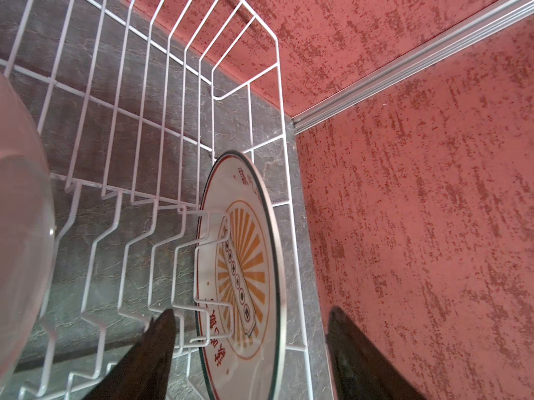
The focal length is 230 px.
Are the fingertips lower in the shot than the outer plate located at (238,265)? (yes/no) Yes.
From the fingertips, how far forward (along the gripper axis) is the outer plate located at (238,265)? I'd say 9.0 cm.
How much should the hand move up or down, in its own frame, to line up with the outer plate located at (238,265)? Move the gripper 5.2 cm down.
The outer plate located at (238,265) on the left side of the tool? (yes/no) Yes
